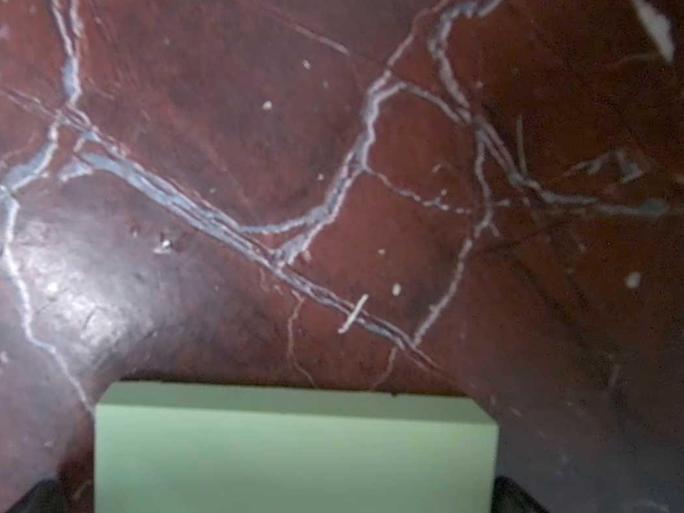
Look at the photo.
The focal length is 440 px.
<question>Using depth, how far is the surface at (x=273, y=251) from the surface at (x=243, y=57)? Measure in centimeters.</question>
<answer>About 3.7 centimeters.</answer>
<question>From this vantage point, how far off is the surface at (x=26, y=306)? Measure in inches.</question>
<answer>About 3.3 inches.</answer>
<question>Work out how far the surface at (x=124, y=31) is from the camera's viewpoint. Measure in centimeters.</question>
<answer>About 8.1 centimeters.</answer>
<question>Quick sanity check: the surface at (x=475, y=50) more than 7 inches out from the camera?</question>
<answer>No.</answer>
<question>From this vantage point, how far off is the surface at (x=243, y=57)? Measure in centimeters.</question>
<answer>About 8.5 centimeters.</answer>
